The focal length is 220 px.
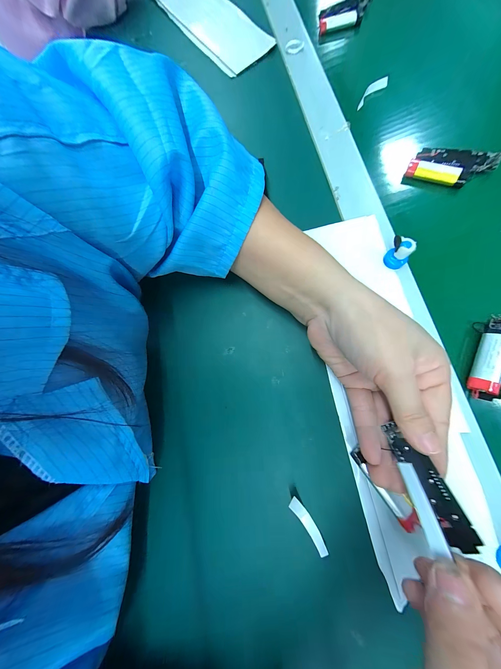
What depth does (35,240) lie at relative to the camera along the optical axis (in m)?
0.120

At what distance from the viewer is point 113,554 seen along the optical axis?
15.7cm

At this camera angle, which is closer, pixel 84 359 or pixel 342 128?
pixel 84 359

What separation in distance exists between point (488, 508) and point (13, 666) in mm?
275

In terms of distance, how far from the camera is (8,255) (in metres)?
0.117

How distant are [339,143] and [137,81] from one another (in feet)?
0.687

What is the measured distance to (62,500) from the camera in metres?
0.139

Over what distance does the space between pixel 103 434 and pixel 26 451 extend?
0.123 ft

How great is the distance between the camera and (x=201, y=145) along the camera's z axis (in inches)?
6.61

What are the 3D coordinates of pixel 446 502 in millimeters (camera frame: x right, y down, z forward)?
(113, 97, 130)

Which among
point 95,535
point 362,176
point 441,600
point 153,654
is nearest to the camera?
point 441,600

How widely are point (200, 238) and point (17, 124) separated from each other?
10.4cm

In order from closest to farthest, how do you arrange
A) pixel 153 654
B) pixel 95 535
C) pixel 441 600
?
pixel 441 600 < pixel 95 535 < pixel 153 654

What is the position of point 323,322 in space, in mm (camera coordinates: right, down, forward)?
(51, -9, 158)

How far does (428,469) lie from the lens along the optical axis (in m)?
0.136

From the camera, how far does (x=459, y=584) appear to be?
0.097 m

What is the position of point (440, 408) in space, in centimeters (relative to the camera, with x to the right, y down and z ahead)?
(11.8, 4.6, 13.9)

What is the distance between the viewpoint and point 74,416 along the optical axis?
0.134 m

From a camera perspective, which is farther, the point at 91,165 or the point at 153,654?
the point at 153,654

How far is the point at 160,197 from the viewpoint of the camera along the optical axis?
15.3cm

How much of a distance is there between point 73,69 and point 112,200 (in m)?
0.097

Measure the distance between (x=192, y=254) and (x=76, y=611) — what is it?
0.789 ft
